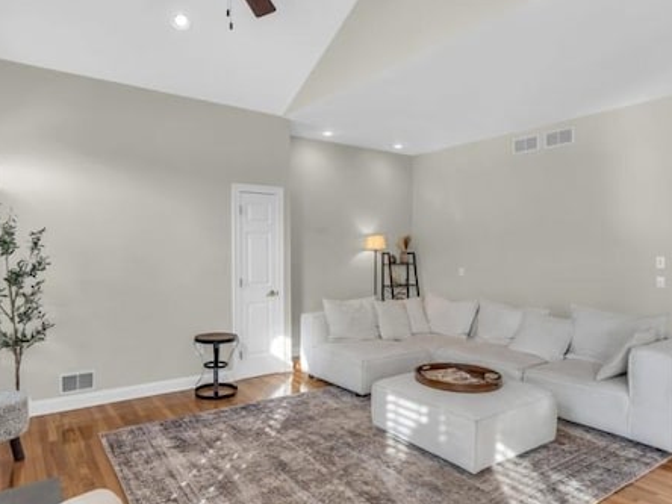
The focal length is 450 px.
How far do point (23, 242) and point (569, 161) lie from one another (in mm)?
5571

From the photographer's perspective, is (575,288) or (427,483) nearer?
(427,483)

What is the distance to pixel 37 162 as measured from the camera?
3.71 metres

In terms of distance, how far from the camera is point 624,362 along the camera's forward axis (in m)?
3.73

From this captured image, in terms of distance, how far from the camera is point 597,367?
408 cm

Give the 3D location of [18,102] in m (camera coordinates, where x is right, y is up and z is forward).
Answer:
(-2.70, 1.27, 3.62)

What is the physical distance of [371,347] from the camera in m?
4.73

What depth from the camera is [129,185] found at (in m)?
4.17

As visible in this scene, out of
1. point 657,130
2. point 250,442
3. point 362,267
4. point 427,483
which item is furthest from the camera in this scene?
point 362,267

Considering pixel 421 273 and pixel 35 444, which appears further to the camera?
pixel 421 273

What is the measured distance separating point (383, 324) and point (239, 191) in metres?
2.22

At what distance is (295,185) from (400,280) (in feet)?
7.46

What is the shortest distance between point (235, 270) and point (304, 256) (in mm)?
1167

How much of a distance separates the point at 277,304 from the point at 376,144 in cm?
268

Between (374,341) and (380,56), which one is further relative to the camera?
(374,341)

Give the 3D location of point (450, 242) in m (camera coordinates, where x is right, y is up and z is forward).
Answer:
(1.61, 0.13, 6.48)

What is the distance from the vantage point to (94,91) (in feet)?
13.1

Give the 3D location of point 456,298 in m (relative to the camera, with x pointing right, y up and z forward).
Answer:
(1.67, -0.66, 6.40)

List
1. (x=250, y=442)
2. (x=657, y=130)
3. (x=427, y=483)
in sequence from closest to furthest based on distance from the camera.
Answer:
1. (x=427, y=483)
2. (x=250, y=442)
3. (x=657, y=130)

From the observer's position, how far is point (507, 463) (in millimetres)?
3088

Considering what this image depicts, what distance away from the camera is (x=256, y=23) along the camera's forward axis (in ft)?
12.7

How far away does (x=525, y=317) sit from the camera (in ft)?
15.7

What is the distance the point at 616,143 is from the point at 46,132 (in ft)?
18.1
